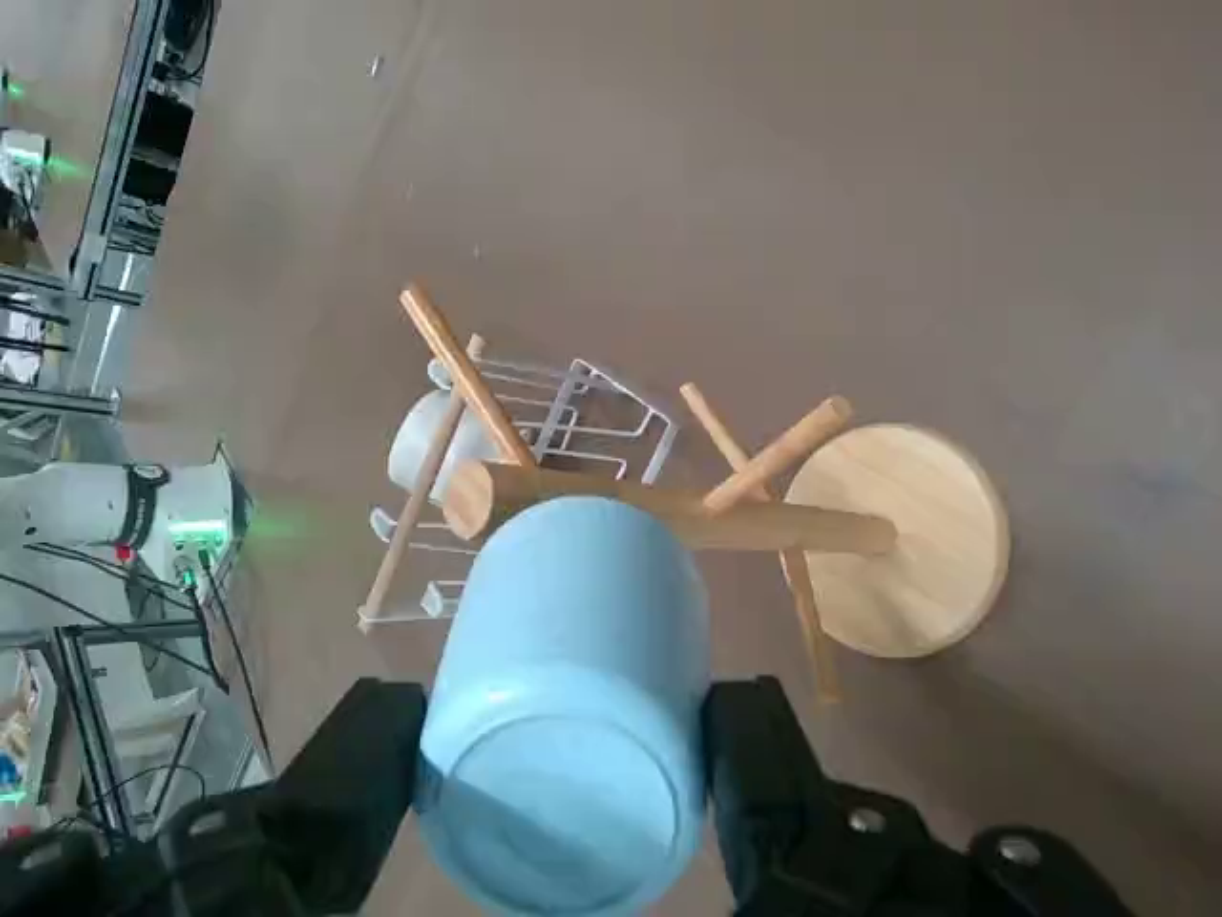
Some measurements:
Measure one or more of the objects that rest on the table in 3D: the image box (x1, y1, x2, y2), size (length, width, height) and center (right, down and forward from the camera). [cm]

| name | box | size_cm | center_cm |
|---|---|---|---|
| wooden mug tree | [359, 285, 1010, 703] | [16.0, 14.1, 33.9] | [6.4, 3.4, 36.1] |

